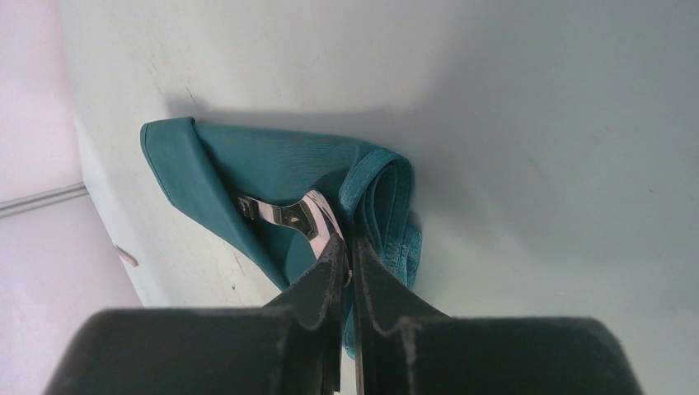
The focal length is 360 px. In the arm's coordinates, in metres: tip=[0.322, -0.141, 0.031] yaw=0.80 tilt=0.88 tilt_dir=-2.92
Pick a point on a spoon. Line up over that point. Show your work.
Spoon: pixel (283, 212)
Spot straight below the gripper: (383, 219)
Gap right in the image ≈ -0.050 m
Gap up in the image ≈ -0.008 m
Image right, in the arm's axes = (cos(yaw), sin(yaw)) = (cos(0.80), sin(0.80)) = (0.697, 0.717)
Image up, in the arm's axes = (-sin(yaw), cos(yaw)) = (-0.717, 0.697)
Move = gap right · image right + gap up · image up = -0.050 · (0.697, 0.717) + (-0.008) · (-0.717, 0.697) = (-0.029, -0.041) m
Target = tip + move = (0.322, -0.141) + (-0.029, -0.041) = (0.293, -0.182) m
Distance to move = √((-0.029)² + (-0.041)²) = 0.050 m
Lined up before moving (within 0.02 m)? 0.050 ≥ 0.02, so no
